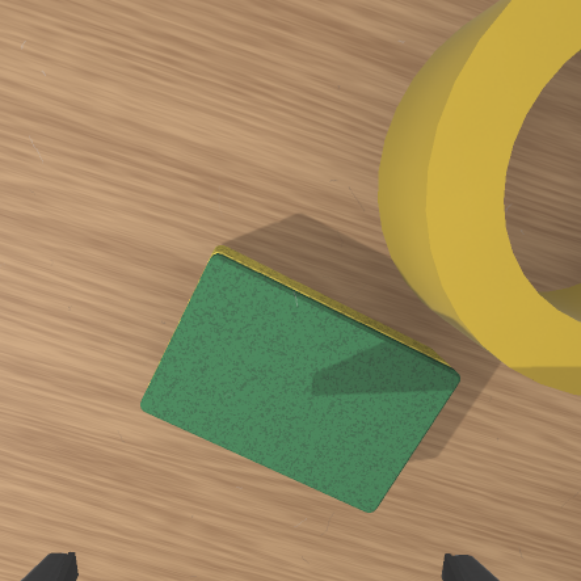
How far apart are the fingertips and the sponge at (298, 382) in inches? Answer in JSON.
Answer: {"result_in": 2.4}
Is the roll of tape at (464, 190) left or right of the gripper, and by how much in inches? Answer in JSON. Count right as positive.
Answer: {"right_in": 1.9}
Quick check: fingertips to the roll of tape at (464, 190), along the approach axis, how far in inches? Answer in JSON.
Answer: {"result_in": 1.6}
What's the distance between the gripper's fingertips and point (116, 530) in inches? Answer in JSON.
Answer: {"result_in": 4.5}
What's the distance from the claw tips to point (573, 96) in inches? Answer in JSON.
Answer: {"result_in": 6.6}
